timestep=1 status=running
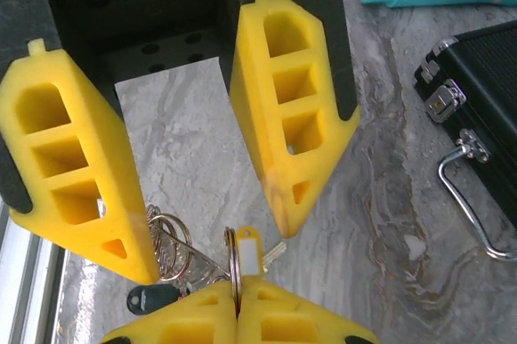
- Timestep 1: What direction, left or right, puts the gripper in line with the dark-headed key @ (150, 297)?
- Left!
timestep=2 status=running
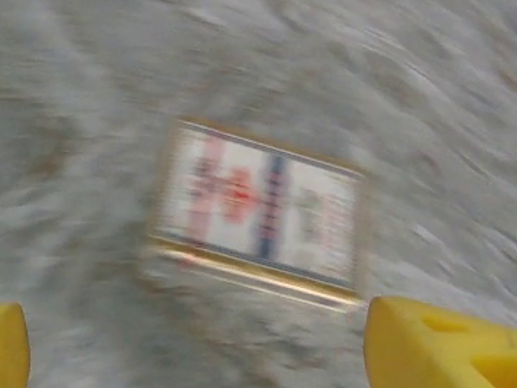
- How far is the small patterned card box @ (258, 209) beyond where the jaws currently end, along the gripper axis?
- Approximately 11.9 centimeters.
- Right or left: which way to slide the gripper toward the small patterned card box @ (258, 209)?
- Hmm, right.
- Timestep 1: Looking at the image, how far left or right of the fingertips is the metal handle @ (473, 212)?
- Something like 21.1 centimeters to the right.
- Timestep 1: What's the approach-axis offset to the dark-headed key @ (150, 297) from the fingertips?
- About 12.2 centimeters along the axis.
